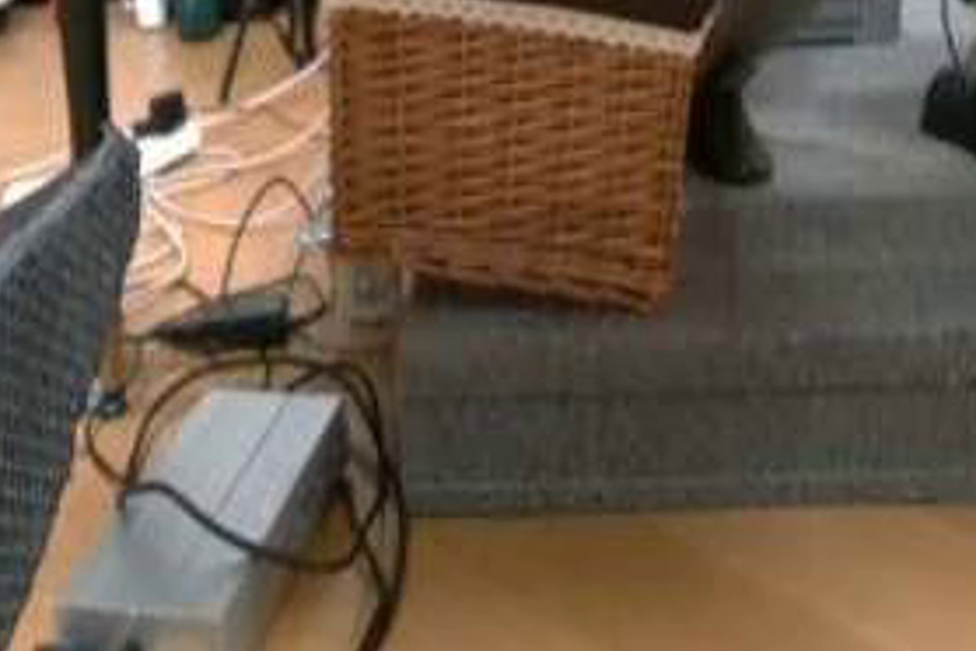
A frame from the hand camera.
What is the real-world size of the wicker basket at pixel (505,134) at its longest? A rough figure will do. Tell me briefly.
I make the wicker basket at pixel (505,134) about 11 in.
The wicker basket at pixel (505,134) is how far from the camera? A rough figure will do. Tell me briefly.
Somewhere near 36 in.
